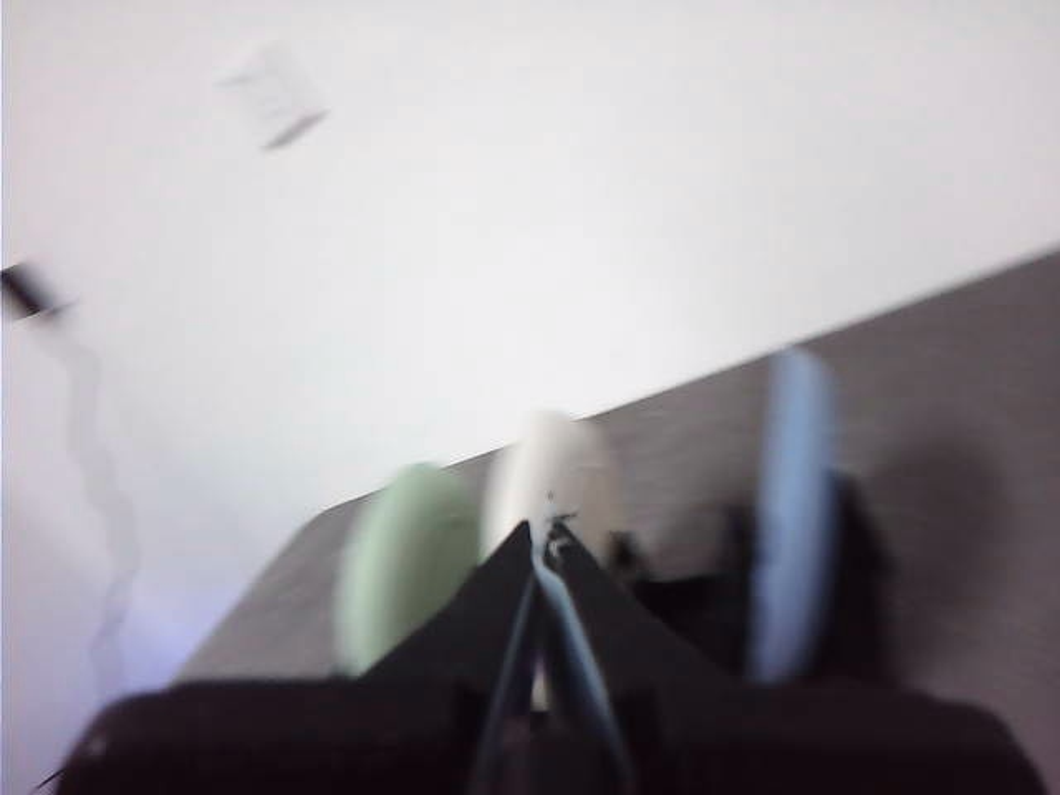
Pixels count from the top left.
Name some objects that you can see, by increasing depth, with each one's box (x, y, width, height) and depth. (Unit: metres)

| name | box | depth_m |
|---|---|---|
| blue plate | [749, 349, 87, 335] | 0.357 |
| green plate | [335, 464, 144, 210] | 0.535 |

